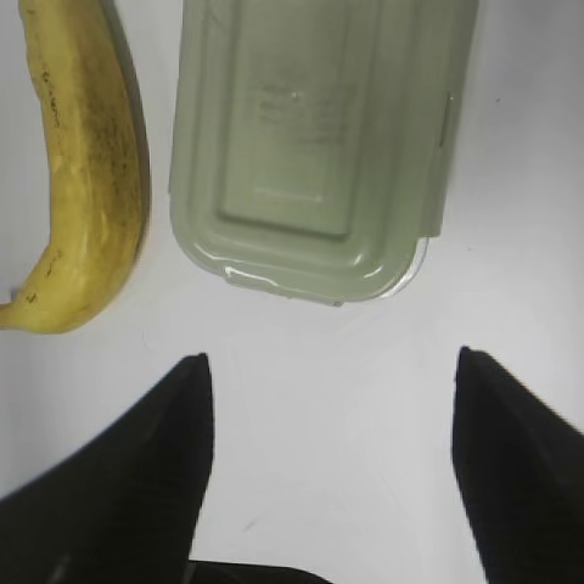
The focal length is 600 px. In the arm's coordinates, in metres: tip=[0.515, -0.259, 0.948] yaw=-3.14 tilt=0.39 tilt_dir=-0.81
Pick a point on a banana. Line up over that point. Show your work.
Banana: at (97, 200)
Going straight down, the gripper lands at: (417, 276)
Offset right in the image ~ -0.141 m
Offset up in the image ~ 0.033 m
Image right, in the arm's axes = (cos(yaw), sin(yaw)) = (cos(-3.14), sin(-3.14)) = (-1.000, -0.002)
Image up, in the arm's axes = (-sin(yaw), cos(yaw)) = (0.002, -1.000)
Move = offset right * image right + offset up * image up = -0.141 * (-1.000, -0.002) + 0.033 * (0.002, -1.000) = (0.141, -0.033) m
Goal = tip + move = (0.515, -0.259) + (0.141, -0.033) = (0.656, -0.292) m
Length of the move = sqrt(0.141**2 + (-0.033)**2) = 0.145 m
Lined up already (within 0.02 m)? 0.145 >= 0.02, so no
